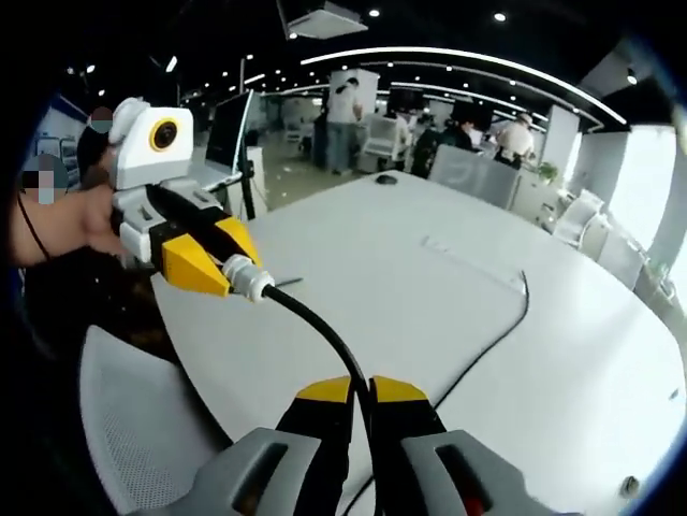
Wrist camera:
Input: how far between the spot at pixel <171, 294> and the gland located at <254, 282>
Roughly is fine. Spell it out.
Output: Seventeen inches
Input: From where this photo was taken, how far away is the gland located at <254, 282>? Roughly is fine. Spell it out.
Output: Four inches
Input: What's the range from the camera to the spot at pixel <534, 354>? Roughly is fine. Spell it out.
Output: Twelve inches
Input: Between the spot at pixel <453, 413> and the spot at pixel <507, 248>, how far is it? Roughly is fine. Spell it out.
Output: Twenty-two inches
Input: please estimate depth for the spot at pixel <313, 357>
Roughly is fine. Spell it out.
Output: Twelve inches
